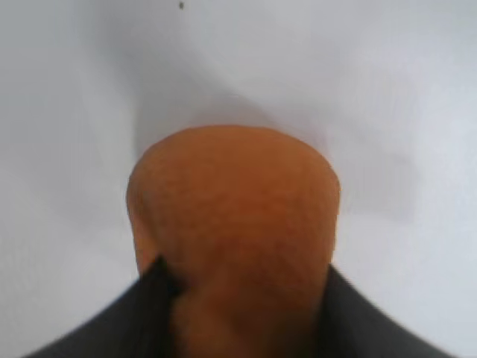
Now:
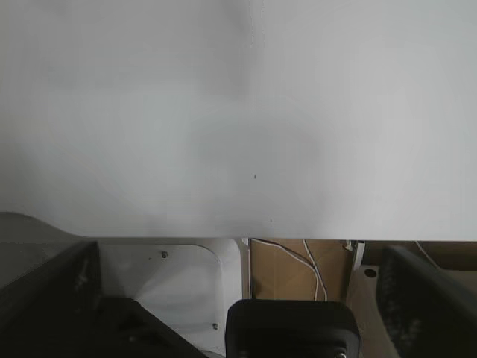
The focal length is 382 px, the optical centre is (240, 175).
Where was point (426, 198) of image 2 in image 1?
out of view
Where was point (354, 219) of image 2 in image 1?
out of view
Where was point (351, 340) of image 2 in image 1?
out of view
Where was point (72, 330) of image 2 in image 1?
on the gripper
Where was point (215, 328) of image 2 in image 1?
out of view
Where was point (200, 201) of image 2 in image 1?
out of view
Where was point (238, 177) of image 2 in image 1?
out of view
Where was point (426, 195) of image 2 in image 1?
out of view
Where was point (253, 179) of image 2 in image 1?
out of view
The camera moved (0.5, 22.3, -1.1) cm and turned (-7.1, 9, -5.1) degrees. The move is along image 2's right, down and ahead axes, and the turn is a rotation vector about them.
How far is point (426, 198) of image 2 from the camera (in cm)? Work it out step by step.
Same point in image 1: out of view, so can't triangulate
Depth by eye ≈ 29.5 cm
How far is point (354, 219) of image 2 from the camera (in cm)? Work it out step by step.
Same point in image 1: out of view, so can't triangulate
Depth by eye ≈ 30.5 cm
